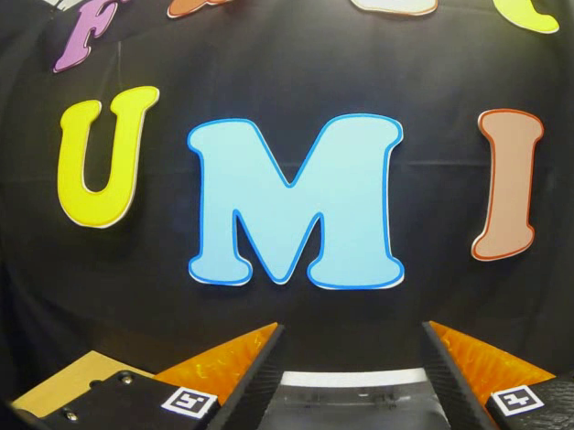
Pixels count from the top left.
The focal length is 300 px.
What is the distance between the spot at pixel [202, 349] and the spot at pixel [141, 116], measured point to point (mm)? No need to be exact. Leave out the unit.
500
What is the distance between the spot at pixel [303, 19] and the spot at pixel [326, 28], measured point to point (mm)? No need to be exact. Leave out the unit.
51
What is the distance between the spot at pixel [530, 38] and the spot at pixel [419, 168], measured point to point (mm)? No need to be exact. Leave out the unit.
429
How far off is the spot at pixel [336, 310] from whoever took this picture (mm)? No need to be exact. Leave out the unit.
437
